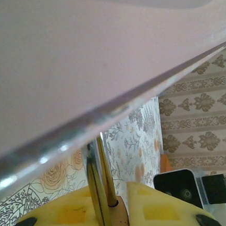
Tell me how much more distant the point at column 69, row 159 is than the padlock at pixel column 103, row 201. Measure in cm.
Looks like 13.8 cm.

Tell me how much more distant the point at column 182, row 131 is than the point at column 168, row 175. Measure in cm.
Looks like 58.0 cm.

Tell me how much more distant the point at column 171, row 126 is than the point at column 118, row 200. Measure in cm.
Looks like 70.5 cm.

